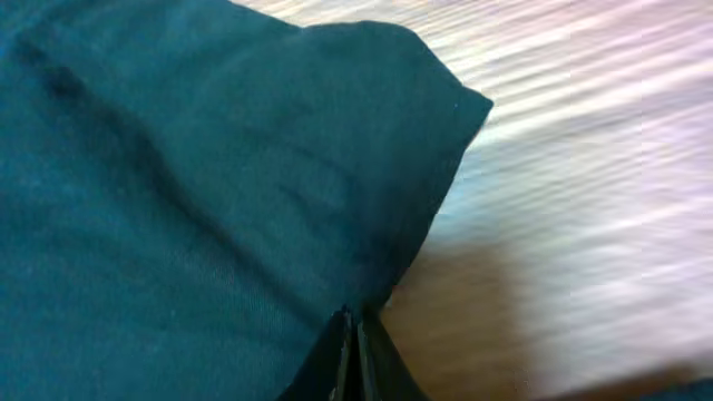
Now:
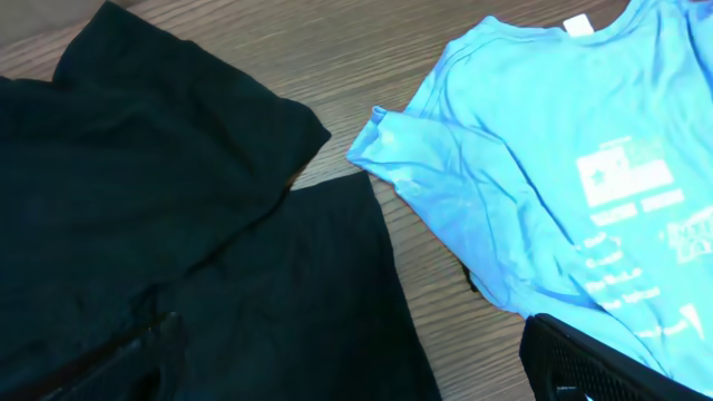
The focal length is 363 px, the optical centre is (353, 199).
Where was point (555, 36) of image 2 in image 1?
out of view
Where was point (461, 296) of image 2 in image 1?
out of view
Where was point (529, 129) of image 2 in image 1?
out of view
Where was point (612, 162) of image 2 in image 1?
out of view
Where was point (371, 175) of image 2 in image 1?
out of view
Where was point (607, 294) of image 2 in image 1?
out of view
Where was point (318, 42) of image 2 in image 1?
out of view
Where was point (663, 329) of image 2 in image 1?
out of view
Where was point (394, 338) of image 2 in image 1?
out of view
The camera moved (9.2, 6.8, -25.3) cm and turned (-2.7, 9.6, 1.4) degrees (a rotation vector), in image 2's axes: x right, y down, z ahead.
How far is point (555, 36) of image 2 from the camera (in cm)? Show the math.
Match in image 1: out of view, so can't triangulate
Depth by eye: about 37.2 cm
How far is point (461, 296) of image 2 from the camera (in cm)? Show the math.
Match in image 1: out of view, so can't triangulate
Depth by eye: about 34.1 cm
